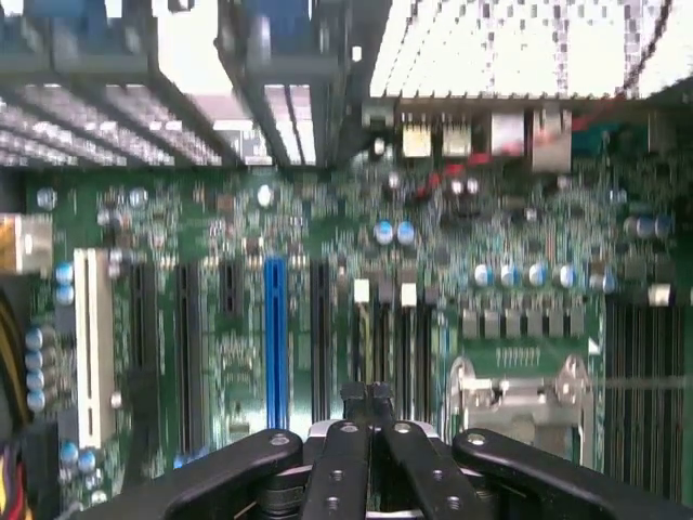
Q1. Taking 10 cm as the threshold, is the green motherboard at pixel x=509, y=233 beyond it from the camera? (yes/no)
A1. Yes.

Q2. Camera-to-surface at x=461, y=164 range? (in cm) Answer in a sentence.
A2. It's roughly 19.9 cm from the lens.

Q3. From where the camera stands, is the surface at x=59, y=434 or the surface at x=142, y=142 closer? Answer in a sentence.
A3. The surface at x=142, y=142 sits closer.

